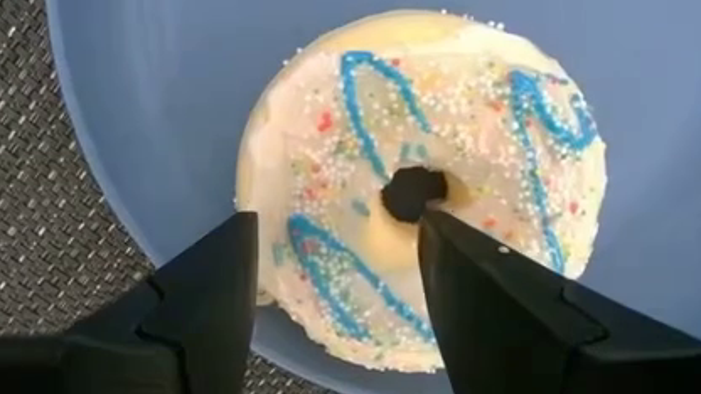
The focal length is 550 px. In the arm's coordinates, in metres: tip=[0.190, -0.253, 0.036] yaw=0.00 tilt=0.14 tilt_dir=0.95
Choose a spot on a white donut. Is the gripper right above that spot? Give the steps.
White donut: pixel (418, 88)
Spot straight below the gripper: (340, 231)
Gap right in the picture ≈ 0.014 m
Gap up in the picture ≈ 0.030 m
Picture right, in the arm's axes = (cos(yaw), sin(yaw)) = (cos(0.00), sin(0.00)) = (1.000, 0.000)
Picture up, in the arm's axes = (-sin(yaw), cos(yaw)) = (0.000, 1.000)
Move = gap right * picture right + gap up * picture up = 0.014 * (1.000, 0.000) + 0.030 * (0.000, 1.000) = (0.014, 0.030) m
Goal = tip + move = (0.190, -0.253) + (0.014, 0.030) = (0.204, -0.223) m
Distance to move = sqrt(0.014^2 + 0.030^2) = 0.033 m
Lined up (within 0.02 m)? 0.033 >= 0.02, so no
